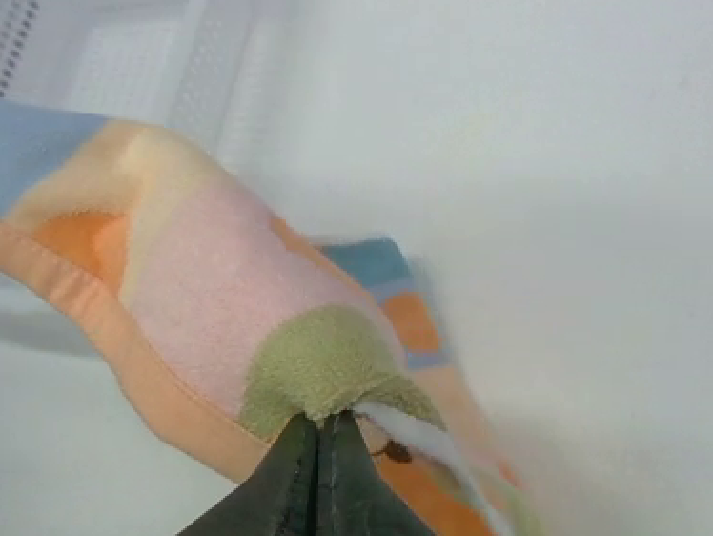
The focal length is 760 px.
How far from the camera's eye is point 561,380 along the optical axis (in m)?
0.445

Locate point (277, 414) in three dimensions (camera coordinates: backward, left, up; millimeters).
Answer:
(-146, 15, -29)

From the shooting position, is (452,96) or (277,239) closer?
(277,239)

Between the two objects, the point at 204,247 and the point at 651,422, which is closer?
the point at 204,247

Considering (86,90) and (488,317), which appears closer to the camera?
(488,317)

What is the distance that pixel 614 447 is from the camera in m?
0.418

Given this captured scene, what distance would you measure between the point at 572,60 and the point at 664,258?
159mm

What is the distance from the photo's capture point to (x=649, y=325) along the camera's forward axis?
0.438 m

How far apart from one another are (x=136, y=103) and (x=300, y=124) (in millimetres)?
181

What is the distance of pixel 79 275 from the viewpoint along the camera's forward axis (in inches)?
7.66

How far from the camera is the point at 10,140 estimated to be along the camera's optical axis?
217 millimetres

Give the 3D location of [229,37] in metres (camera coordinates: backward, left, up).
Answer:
(-0.632, 0.104, 0.187)

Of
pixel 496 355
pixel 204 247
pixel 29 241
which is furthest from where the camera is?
pixel 496 355

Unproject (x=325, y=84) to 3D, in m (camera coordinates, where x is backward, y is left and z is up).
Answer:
(-0.606, 0.025, 0.143)

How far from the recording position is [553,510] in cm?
41.6

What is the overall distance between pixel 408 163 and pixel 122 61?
0.329 metres

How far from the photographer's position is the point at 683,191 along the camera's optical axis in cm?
46.1

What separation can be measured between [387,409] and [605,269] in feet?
1.135

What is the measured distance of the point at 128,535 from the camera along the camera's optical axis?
0.524 metres

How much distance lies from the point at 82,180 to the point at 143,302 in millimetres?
49

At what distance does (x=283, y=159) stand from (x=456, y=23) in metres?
0.164

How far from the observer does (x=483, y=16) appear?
22.39 inches

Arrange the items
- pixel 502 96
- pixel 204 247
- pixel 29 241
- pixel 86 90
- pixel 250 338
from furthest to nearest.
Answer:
pixel 86 90, pixel 502 96, pixel 29 241, pixel 204 247, pixel 250 338
